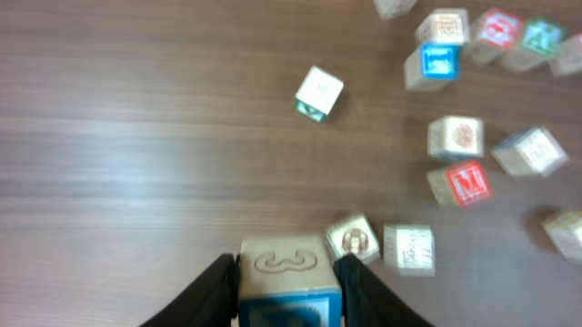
The along-axis distance from the fingertips to the cat cube at 318,94 works out to 17.4 centimetres.
In the tool frame, the up-or-down offset from the tool line to the cat cube at 318,94 is 1.7 centimetres up.
The red-marked end cube at 467,180 is located 20.8 centimetres from the end effector's fingertips.
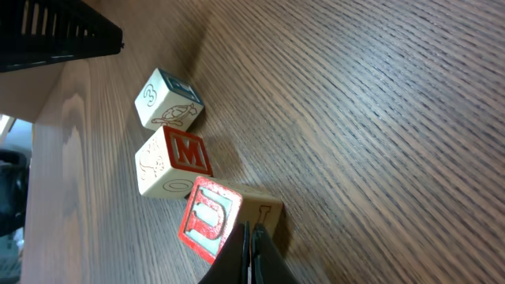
The along-axis distance from the fingertips to the red-marked cube at 170,157 works out to 4.6 centimetres.
In the tool frame, the up-or-down offset from the tool line to the red-marked cube at 170,157 is 0.8 centimetres up.
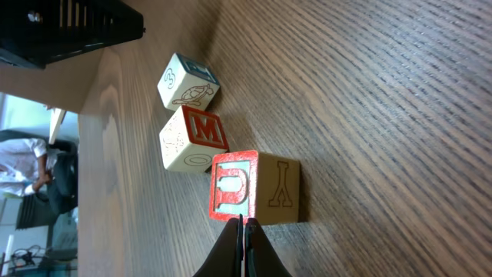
The along-axis distance from the fingertips to the red-marked cube at 255,176 works out to 1.2 centimetres.
In the tool frame, the up-or-down offset from the tool line to the red-marked cube at 255,176 is 1.6 centimetres up.
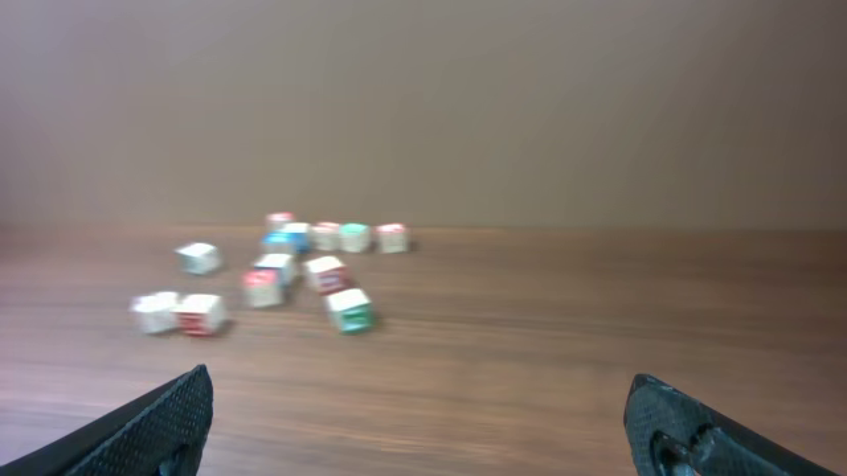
The along-axis distance from the fingertips to the cat cube at 201,312 works out to 28.0 centimetres.
